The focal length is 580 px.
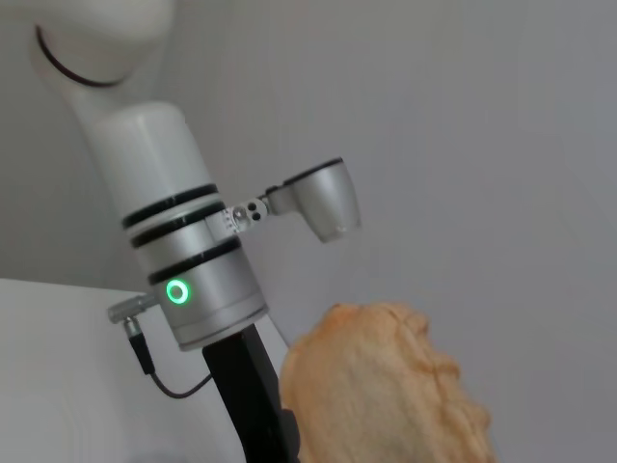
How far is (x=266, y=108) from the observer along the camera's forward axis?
0.747m

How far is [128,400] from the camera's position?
0.564 m

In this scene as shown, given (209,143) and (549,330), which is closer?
(549,330)

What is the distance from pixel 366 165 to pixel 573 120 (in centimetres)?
22.0

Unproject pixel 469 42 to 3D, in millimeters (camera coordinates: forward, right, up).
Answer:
(524, 137, 169)

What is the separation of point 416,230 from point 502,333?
0.433ft

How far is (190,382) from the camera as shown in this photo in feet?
2.043

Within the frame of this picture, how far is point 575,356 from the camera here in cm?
45.6

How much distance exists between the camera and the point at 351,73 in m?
0.634

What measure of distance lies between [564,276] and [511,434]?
0.141 meters

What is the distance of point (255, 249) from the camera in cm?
78.9

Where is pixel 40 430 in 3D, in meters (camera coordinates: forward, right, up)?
(0.492, -0.229, -0.165)

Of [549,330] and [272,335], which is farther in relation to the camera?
[272,335]

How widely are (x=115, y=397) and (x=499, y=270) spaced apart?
0.376 m

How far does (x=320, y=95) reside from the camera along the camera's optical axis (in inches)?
26.45

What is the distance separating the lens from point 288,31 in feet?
2.316

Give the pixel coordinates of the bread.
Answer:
[386, 395]
